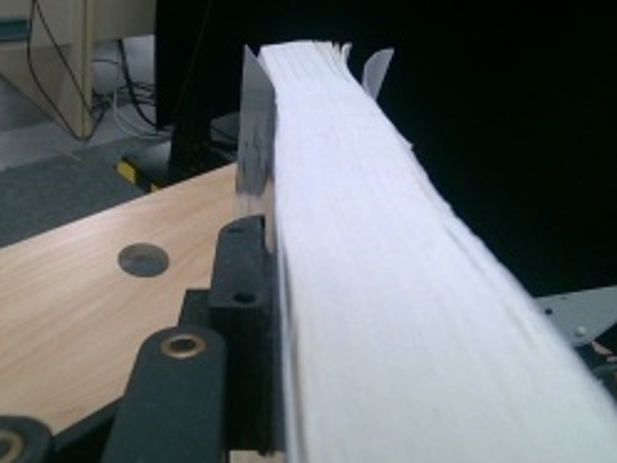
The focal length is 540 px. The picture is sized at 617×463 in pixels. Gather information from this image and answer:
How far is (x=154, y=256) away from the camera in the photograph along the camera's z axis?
52.0cm

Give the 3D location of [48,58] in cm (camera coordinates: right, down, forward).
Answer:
(-78.6, -52.4, 154.9)

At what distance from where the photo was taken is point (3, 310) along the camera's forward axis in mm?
421

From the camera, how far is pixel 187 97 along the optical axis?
1579mm

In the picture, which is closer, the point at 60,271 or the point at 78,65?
the point at 60,271

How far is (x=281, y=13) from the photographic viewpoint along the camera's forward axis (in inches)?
60.29

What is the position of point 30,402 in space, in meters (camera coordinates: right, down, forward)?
(-0.199, 0.123, 0.367)

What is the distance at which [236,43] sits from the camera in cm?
155.6

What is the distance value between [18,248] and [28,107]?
1567 millimetres

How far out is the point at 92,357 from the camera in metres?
0.410

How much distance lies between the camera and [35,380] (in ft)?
1.253

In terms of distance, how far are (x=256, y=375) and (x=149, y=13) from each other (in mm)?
1824

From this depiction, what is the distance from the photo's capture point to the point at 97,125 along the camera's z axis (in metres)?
1.833

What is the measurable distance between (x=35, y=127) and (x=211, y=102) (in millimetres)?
616

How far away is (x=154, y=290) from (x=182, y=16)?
115.4 cm

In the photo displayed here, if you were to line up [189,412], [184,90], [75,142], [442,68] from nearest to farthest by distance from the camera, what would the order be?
[189,412], [442,68], [184,90], [75,142]

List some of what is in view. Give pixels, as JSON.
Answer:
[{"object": "white page block", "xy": [400, 305]}]

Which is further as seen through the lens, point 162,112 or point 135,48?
point 135,48
